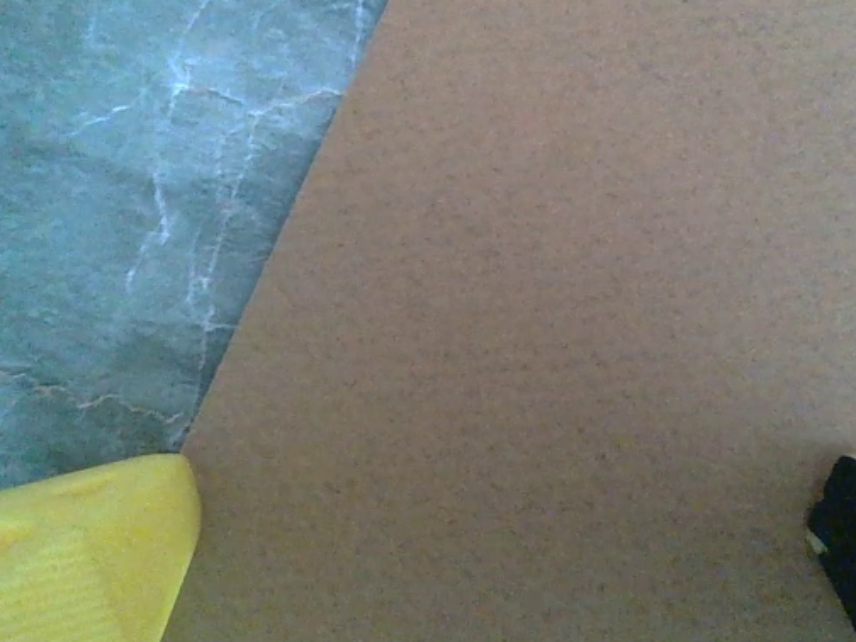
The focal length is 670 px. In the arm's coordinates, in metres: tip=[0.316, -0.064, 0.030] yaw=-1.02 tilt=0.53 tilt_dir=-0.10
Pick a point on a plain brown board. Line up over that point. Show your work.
Plain brown board: pixel (683, 208)
Spot straight below the gripper: (494, 467)
Error right in the image ≈ 0.029 m
Error up in the image ≈ 0.039 m
Image right, in the arm's axes = (cos(yaw), sin(yaw)) = (cos(-1.02), sin(-1.02)) = (0.523, -0.852)
Image up, in the arm's axes = (-sin(yaw), cos(yaw)) = (0.852, 0.523)
Move = error right × image right + error up × image up = 0.029 × (0.523, -0.852) + 0.039 × (0.852, 0.523) = (0.048, -0.004) m
Target = tip + move = (0.316, -0.064) + (0.048, -0.004) = (0.364, -0.068) m
Length of the move = √(0.048² + (-0.004)²) = 0.048 m
Lined up already (within 0.02 m)? 0.048 ≥ 0.02, so no
